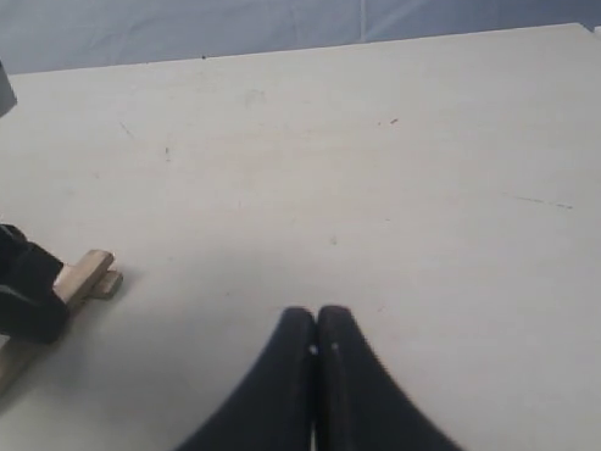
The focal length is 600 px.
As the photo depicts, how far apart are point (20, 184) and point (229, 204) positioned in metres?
0.172

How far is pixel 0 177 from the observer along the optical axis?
48.1cm

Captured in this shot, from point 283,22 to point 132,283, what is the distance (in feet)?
1.832

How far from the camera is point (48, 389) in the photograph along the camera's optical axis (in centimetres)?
30.8

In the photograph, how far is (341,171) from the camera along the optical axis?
1.465 ft

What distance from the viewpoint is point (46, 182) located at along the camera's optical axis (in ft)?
1.543

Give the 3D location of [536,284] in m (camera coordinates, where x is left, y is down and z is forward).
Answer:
(-0.134, 0.033, 0.339)

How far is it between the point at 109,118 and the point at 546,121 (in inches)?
14.95

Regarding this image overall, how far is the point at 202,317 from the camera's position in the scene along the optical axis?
13.33 inches

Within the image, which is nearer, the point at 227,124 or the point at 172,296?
the point at 172,296

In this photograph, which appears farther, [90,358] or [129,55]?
[129,55]

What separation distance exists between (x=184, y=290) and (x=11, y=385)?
0.321 ft

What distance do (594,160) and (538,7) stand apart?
497 mm

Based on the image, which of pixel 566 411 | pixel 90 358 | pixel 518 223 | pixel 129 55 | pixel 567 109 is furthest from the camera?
pixel 129 55

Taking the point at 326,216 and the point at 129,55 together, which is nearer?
the point at 326,216

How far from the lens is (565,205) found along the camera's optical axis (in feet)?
1.287

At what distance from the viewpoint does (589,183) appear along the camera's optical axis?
408 millimetres

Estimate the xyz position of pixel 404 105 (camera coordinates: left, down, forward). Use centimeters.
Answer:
(-9.1, -10.6, 52.2)

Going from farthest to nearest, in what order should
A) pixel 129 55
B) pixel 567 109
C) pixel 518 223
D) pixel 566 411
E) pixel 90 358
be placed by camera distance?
1. pixel 129 55
2. pixel 567 109
3. pixel 518 223
4. pixel 90 358
5. pixel 566 411

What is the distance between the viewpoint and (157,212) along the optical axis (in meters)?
0.424

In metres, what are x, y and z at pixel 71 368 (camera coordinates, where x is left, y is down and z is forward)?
(0.117, 0.073, 0.317)

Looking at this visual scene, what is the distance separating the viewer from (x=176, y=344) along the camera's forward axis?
1.064 feet

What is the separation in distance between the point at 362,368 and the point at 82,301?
0.968ft
